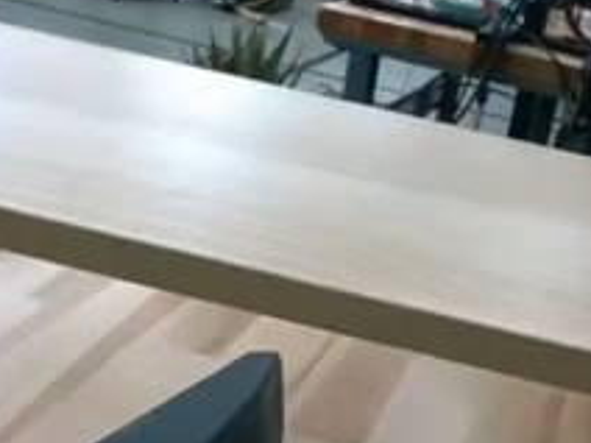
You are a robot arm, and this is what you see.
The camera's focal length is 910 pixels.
How far is the spot at pixel column 500, row 321 from where the picture was taken? -> The depth is 21.6 cm.
Which one is more in the foreground, the spot at pixel column 425, row 213 or the spot at pixel column 480, row 168? -> The spot at pixel column 425, row 213, by the look of it.
what depth is the spot at pixel column 246, row 171 at -> 29.5 cm.
Check the photo: how much farther is the spot at pixel column 202, row 179 than the spot at pixel column 168, row 416? -> Close to 19.4 cm.
How far does the spot at pixel column 425, row 213 sit from the spot at pixel column 246, row 171? -> Looks like 5.9 cm.
Give me the range from the camera to the spot at pixel column 20, row 327. -> About 48.5 cm from the camera.
